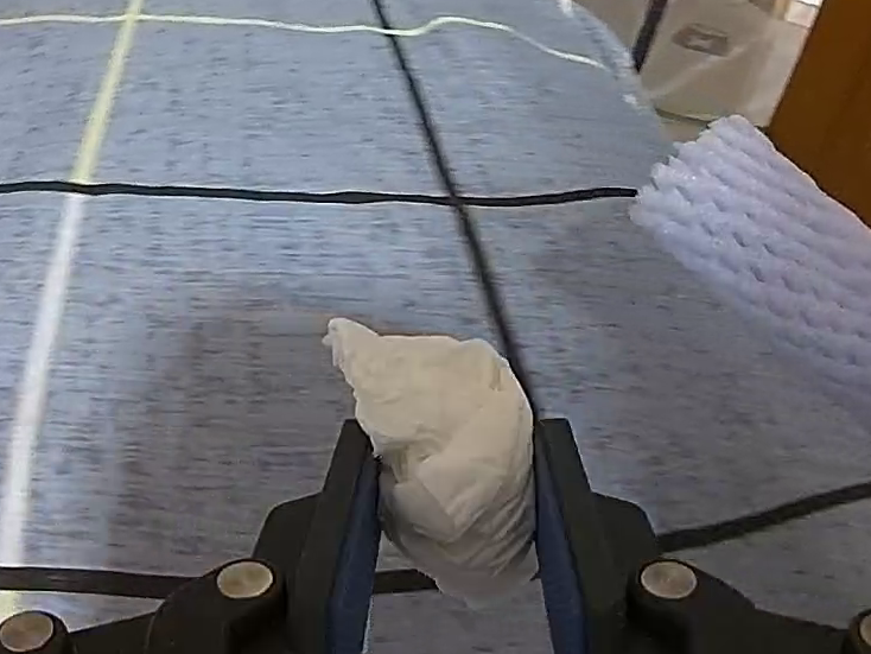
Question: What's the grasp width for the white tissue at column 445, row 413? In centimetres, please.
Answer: 2.4 cm

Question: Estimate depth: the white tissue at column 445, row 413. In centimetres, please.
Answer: 10.5 cm

